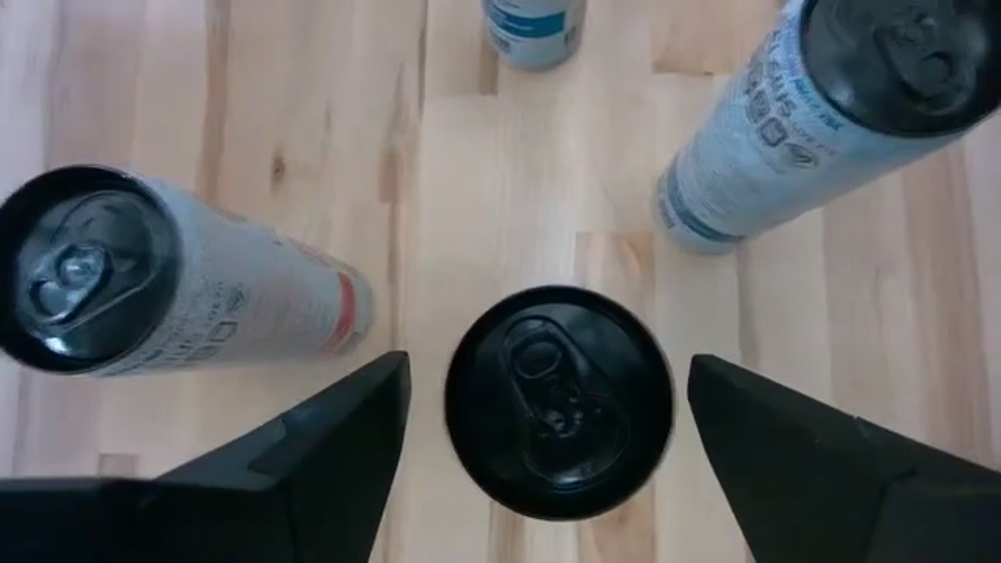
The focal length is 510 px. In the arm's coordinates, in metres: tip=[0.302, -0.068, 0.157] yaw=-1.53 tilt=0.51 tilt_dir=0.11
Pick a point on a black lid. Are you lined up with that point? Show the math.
Black lid: pixel (559, 401)
Where the gripper would land: (551, 374)
Gap right in the image ≈ 0.002 m
Gap up in the image ≈ -0.005 m
Image right, in the arm's axes = (cos(yaw), sin(yaw)) = (cos(-1.53), sin(-1.53)) = (0.041, -0.999)
Image up, in the arm's axes = (-sin(yaw), cos(yaw)) = (0.999, 0.041)
Move = gap right × image right + gap up × image up = 0.002 × (0.041, -0.999) + (-0.005) × (0.999, 0.041) = (-0.005, -0.002) m
Goal = tip + move = (0.302, -0.068) + (-0.005, -0.002) = (0.297, -0.070) m
Distance to move = √((-0.005)² + (-0.002)²) = 0.005 m
Lined up (within 0.02 m)? 0.005 < 0.02, so yes
